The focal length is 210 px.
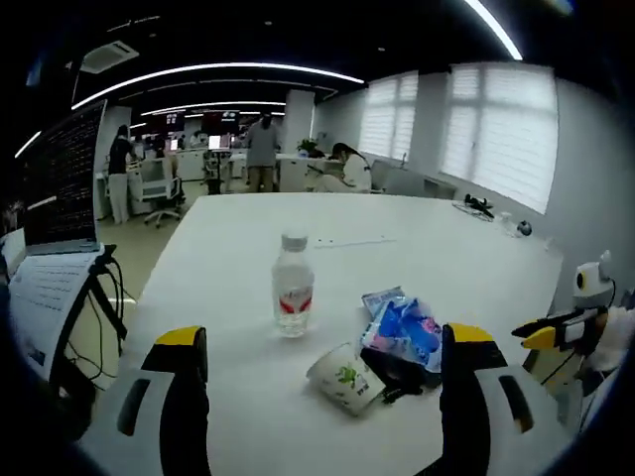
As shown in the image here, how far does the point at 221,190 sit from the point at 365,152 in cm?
330.3

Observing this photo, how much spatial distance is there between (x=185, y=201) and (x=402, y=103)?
4.448 m

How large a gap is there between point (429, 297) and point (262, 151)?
291.1 cm

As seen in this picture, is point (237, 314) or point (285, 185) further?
point (285, 185)

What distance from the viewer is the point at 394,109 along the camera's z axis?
347.2 cm

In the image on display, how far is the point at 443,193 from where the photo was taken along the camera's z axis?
2.343 metres

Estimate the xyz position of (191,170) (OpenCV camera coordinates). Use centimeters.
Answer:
(-321.2, -162.3, 418.6)

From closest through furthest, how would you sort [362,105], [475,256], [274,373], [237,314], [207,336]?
[274,373] < [207,336] < [237,314] < [475,256] < [362,105]

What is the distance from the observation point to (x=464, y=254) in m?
0.665

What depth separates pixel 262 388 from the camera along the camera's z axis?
8.82 inches

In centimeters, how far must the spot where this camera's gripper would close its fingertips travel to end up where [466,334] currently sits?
8.7

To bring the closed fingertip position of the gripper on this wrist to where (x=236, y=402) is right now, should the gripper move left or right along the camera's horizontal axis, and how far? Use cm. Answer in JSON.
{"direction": "left", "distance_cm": 11.3}

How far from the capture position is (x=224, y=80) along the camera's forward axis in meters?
3.785

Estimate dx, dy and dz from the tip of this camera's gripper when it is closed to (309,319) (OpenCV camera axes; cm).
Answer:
(-2.5, 10.0, 23.4)

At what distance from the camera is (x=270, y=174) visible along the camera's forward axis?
3.027m

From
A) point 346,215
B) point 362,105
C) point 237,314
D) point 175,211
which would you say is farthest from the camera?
point 362,105

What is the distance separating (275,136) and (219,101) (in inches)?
146.16

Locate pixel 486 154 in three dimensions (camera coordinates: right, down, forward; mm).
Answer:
(2081, -1058, 1928)

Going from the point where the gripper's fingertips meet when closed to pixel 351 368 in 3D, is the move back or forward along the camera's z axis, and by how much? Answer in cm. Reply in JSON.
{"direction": "forward", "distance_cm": 9.1}

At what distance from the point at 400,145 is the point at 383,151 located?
0.539m

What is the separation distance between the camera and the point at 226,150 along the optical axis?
3.022m

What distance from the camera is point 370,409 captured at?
207mm

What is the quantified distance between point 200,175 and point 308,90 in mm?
4122

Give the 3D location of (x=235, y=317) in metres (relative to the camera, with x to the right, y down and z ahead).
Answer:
(-0.160, 0.146, 0.336)

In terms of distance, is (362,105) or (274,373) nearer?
(274,373)

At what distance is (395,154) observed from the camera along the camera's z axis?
3.677 metres

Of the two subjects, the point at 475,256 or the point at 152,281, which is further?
the point at 475,256
